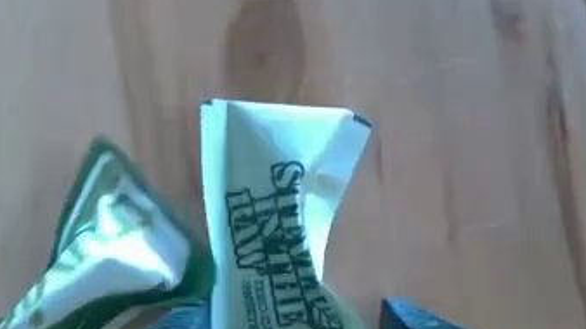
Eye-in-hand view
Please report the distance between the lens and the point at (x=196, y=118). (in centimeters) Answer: Approx. 11.1 cm.
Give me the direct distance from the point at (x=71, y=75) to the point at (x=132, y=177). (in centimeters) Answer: Approx. 2.7 cm.
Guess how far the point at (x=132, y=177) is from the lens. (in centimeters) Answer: Approx. 10.2 cm.
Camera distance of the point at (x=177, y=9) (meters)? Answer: Approx. 0.115 m.
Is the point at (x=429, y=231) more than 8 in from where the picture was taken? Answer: No.
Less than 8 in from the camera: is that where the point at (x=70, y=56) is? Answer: Yes.
